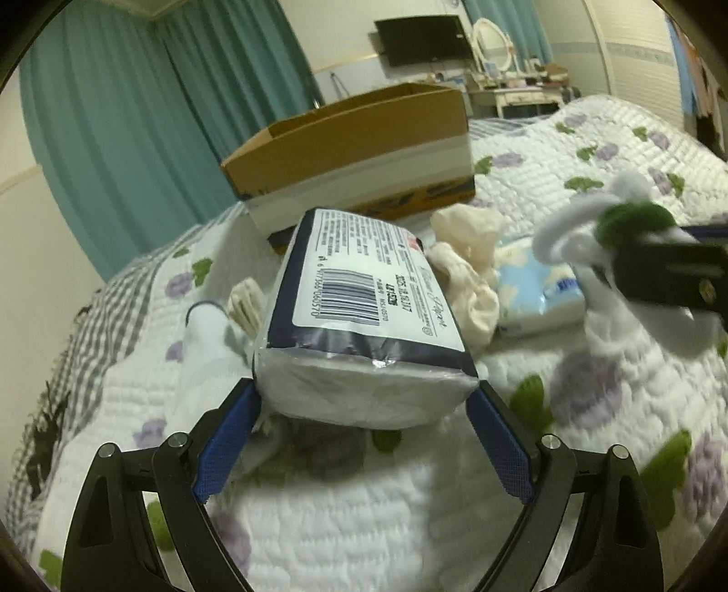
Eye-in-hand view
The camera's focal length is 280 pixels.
Depth estimate for point x=324, y=126, please. Answer: The z-distance from the camera to point x=324, y=126 is 7.3 inches.
Please tell me whether point x=264, y=77 or point x=336, y=485 is farther from the camera. Answer: From the camera's viewpoint, the farther of point x=264, y=77 and point x=336, y=485 is point x=264, y=77.
How far is point x=180, y=357 from me, looking through this camera? Answer: Along the camera's viewing axis, point x=180, y=357 is 8.4 inches out.
What is the distance between the camera and point x=390, y=231? Answer: From the lens, point x=390, y=231 is about 6.1 inches away.
Looking at this photo, what's the depth of point x=207, y=215? Answer: Looking through the camera, point x=207, y=215 is about 55.4 inches away.
